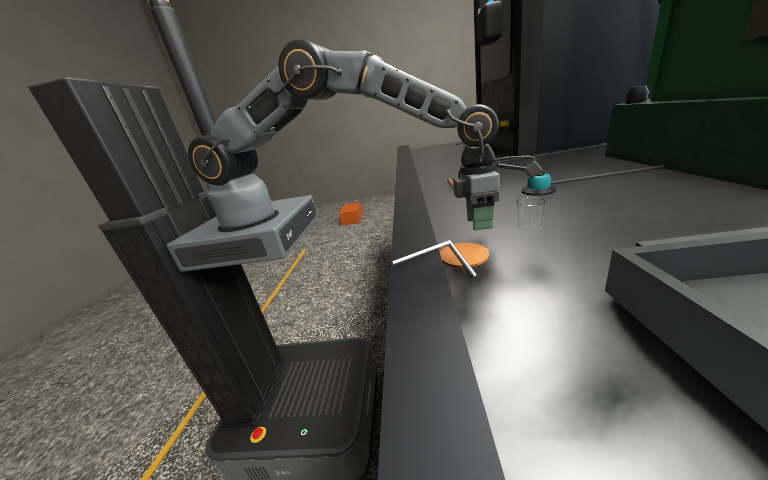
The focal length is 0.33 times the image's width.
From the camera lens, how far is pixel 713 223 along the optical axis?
1.675 feet

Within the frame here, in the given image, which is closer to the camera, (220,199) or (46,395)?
(220,199)

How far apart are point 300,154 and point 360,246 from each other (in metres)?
2.194

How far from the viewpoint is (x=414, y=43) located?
3457mm

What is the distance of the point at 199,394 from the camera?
4.529 ft

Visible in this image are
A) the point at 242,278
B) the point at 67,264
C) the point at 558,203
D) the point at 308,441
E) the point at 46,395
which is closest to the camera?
the point at 558,203

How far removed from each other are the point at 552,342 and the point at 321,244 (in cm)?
270.2

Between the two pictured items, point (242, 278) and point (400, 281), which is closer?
point (400, 281)

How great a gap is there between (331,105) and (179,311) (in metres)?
3.691

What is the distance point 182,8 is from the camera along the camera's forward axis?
343.1 cm

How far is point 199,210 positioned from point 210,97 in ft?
13.267

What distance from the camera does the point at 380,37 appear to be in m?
3.450

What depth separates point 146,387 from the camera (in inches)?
58.37

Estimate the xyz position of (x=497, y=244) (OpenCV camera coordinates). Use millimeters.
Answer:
(237, 9, 575)

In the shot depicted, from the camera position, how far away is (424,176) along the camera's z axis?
1271 mm

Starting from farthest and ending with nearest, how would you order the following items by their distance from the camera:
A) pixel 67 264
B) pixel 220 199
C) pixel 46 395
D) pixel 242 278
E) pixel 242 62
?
pixel 242 62, pixel 67 264, pixel 46 395, pixel 242 278, pixel 220 199

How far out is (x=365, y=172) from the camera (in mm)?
4158

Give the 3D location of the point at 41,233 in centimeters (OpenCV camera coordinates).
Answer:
(-279.1, -5.3, 224.5)

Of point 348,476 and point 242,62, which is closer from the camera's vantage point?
point 348,476

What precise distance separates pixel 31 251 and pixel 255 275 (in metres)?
1.665

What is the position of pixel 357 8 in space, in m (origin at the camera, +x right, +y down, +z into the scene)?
(-0.321, -2.808, 3.341)

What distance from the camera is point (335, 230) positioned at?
3.209 metres

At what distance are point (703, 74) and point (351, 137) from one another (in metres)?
3.642
